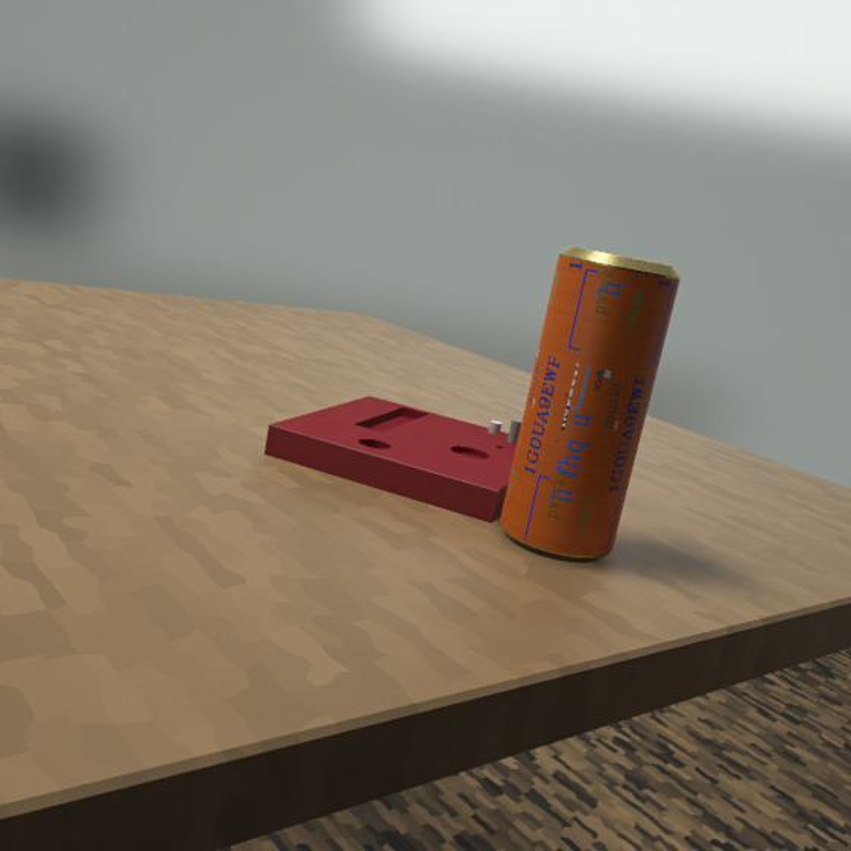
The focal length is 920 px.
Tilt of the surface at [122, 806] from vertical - 0 deg
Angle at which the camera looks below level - 13 deg
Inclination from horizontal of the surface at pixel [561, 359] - 90 deg
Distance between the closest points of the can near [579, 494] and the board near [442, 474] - 5 millimeters
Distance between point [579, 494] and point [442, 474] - 76 millimeters
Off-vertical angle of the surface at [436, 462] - 90 deg
